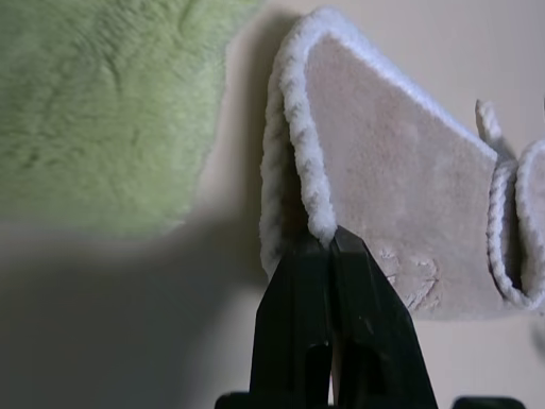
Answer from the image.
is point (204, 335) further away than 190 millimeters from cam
No
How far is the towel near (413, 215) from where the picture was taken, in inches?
7.3 inches
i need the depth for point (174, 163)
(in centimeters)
12.8 centimeters
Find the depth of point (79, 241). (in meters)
0.108 meters
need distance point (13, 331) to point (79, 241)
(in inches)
1.0 inches
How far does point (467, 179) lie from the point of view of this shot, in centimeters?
23.6 centimeters
